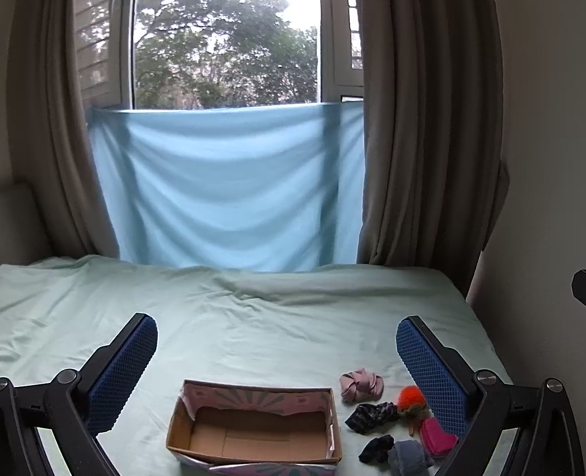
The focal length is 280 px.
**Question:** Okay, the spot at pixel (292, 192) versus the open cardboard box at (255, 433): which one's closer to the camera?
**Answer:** The open cardboard box at (255, 433).

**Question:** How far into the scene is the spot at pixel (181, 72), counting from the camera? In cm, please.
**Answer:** About 97.5 centimetres.

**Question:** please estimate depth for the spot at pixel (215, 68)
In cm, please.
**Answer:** About 97.9 centimetres.

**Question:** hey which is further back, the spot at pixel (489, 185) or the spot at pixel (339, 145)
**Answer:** The spot at pixel (339, 145).

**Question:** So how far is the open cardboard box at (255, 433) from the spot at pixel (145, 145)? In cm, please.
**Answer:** About 113.5 centimetres.

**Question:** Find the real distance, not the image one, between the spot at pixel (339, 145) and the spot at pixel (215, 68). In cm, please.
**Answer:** About 59.6 centimetres.

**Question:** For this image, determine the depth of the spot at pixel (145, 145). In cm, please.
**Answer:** About 105.8 centimetres.

